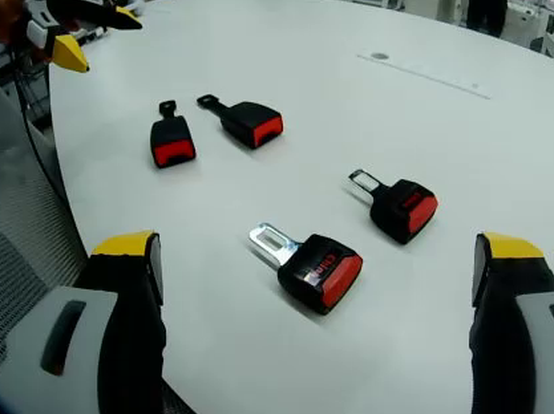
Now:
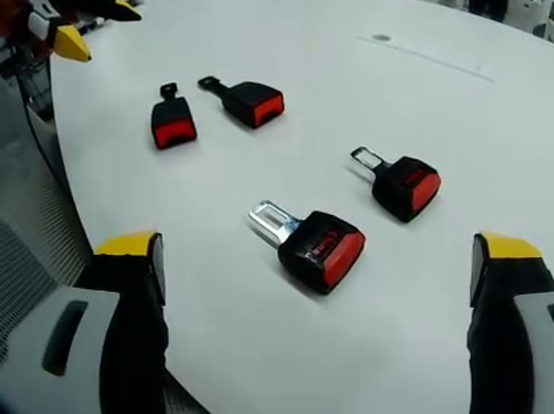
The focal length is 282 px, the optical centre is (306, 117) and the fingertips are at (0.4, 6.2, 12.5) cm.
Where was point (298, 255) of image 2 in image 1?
[297, 277]
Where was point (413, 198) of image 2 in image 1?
[410, 221]
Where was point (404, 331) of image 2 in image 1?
[400, 349]
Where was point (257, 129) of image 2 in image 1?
[255, 149]
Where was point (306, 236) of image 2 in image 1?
[305, 259]
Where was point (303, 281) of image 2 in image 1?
[302, 302]
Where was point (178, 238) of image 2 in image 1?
[178, 259]
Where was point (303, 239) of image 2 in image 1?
[302, 262]
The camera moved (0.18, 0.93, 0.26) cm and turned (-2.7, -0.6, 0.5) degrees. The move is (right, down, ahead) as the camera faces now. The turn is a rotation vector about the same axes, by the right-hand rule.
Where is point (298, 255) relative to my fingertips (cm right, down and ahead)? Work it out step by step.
In image 1: (297, 277)
Lens distortion: too large to triangulate
Depth ≈ 16.6 cm
Right of the camera ≈ -0.6 cm
Down from the camera ≈ 8.9 cm
Offset = (right, down, depth) - fingertips = (-0.6, 8.9, 16.6) - (0.4, 6.2, 12.5) = (-1.0, 2.7, 4.1) cm
Is that point where the fingertips would close? no
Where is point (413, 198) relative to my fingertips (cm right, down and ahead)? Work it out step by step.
In image 1: (410, 221)
Lens distortion: too large to triangulate
Depth ≈ 20.5 cm
Right of the camera ≈ 8.5 cm
Down from the camera ≈ 6.4 cm
Offset = (right, down, depth) - fingertips = (8.5, 6.4, 20.5) - (0.4, 6.2, 12.5) = (8.1, 0.2, 8.0) cm
Is that point where the fingertips would close? no
